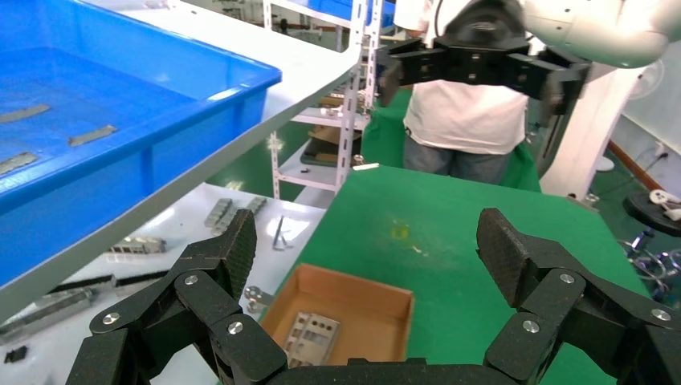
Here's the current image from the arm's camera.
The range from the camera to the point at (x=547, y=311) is 8.9cm.
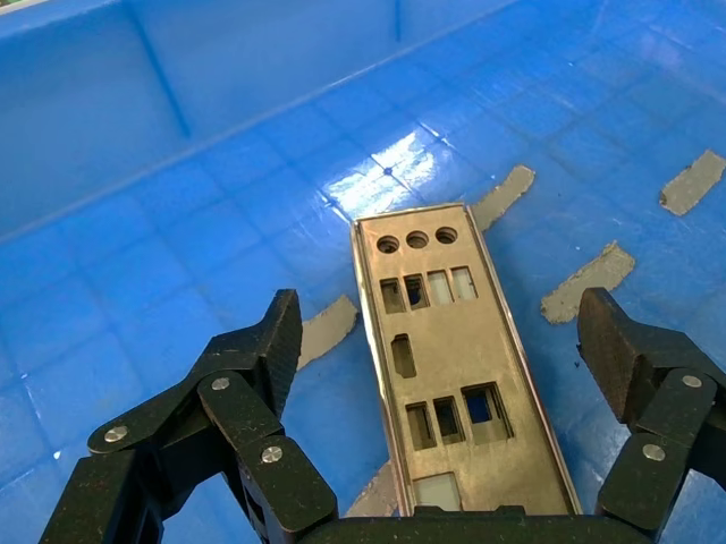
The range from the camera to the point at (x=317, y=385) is 16.7cm.
